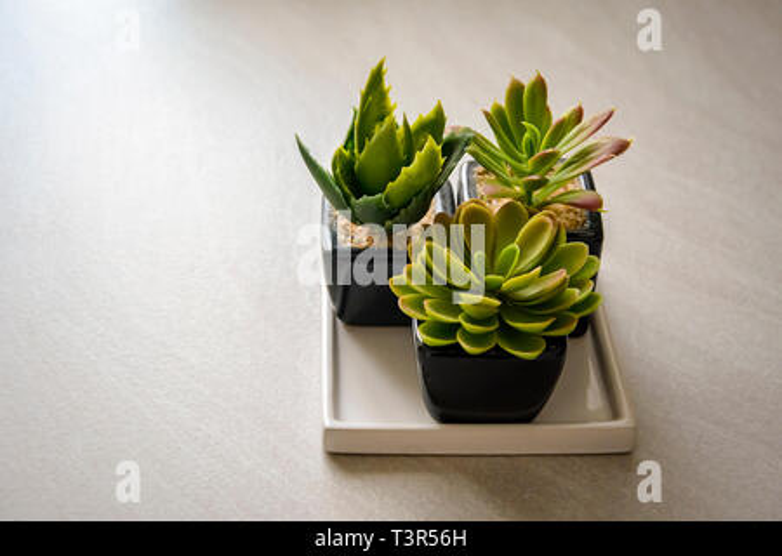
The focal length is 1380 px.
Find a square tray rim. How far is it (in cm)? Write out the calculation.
Location: (437, 428)
Opposite edges: (325, 407), (635, 417)
Span in the image = sqrt((635 - 325)**2 + (417 - 407)**2) = 310 px
Real span ~ 14.9 cm
Distance = focal length * real span / span in the image = 1380 * 14.9 / 310 = 66.3 cm
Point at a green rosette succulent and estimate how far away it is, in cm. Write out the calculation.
Location: (496, 280)
Opposite edges: (390, 282), (591, 280)
Span in the image = sqrt((591 - 390)**2 + (282 - 280)**2) = 201 px
Real span ~ 9.0 cm
Distance = focal length * real span / span in the image = 1380 * 9.0 / 201 = 61.8 cm
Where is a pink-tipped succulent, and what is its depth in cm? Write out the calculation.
Location: (541, 148)
Opposite edges: (477, 134), (621, 153)
Span in the image = sqrt((621 - 477)**2 + (153 - 134)**2) = 145 px
Real span ~ 7.0 cm
Distance = focal length * real span / span in the image = 1380 * 7.0 / 145 = 66.6 cm
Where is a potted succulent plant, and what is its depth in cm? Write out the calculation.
Location: (379, 200)
Opposite edges: (348, 322), (383, 61)
Span in the image = sqrt((383 - 348)**2 + (322 - 61)**2) = 263 px
Real span ~ 12.6 cm
Distance = focal length * real span / span in the image = 1380 * 12.6 / 263 = 66.1 cm
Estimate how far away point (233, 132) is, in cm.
84.1
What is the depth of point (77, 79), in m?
0.871
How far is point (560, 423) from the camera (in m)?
0.663
